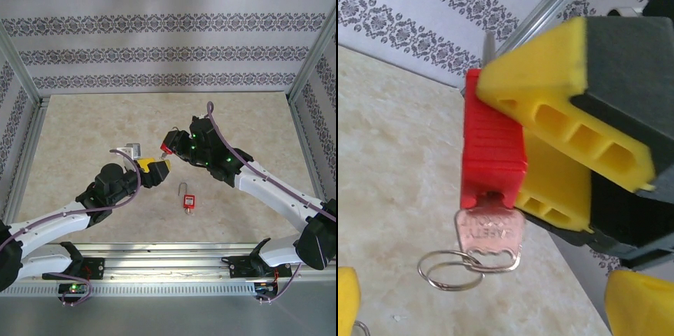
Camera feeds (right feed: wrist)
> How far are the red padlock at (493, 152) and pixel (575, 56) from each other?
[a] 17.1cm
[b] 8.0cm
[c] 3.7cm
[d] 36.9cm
c
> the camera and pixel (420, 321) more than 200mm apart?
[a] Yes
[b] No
a
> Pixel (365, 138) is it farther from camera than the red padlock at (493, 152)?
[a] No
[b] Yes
b
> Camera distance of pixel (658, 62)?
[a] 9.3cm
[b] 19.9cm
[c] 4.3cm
a
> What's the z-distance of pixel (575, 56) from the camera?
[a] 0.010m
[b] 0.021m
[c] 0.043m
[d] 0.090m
d
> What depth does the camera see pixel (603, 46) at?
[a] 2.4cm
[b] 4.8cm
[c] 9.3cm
c
